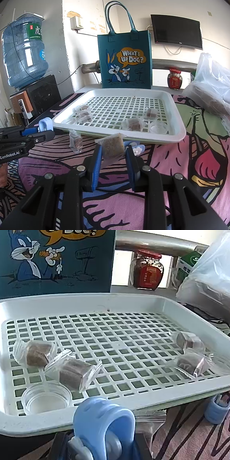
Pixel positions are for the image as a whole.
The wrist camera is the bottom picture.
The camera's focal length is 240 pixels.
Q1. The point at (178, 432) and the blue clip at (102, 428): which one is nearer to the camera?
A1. the blue clip at (102, 428)

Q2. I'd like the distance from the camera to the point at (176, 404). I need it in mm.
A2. 185 mm

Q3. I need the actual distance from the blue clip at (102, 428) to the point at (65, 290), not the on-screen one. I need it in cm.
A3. 44.2 cm

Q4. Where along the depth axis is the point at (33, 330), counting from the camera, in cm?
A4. 30.9 cm

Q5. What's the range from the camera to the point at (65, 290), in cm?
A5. 50.0 cm

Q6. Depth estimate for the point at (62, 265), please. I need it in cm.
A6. 48.0 cm

